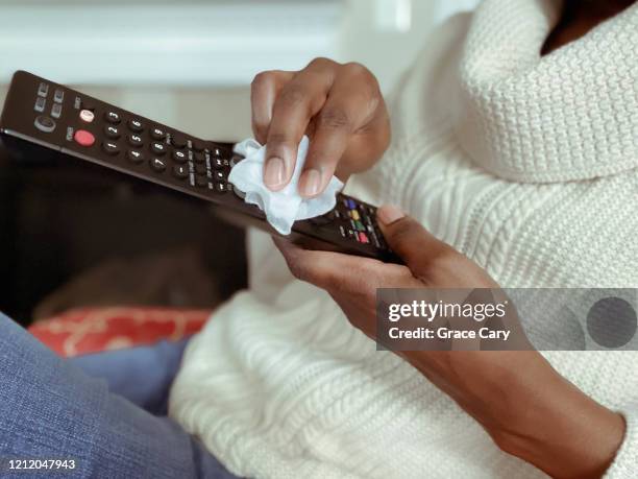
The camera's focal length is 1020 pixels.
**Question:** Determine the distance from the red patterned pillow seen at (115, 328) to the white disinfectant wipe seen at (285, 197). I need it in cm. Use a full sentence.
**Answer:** The Euclidean distance from the red patterned pillow seen at (115, 328) to the white disinfectant wipe seen at (285, 197) measures 60.5 centimetres.

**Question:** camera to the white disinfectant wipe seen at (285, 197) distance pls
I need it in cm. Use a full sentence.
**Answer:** Looking through the camera, the white disinfectant wipe seen at (285, 197) is about 82.5 centimetres away.

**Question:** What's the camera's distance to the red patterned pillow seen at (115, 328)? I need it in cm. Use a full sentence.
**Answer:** Relative to the camera, the red patterned pillow seen at (115, 328) sits at a depth of 135.7 centimetres.

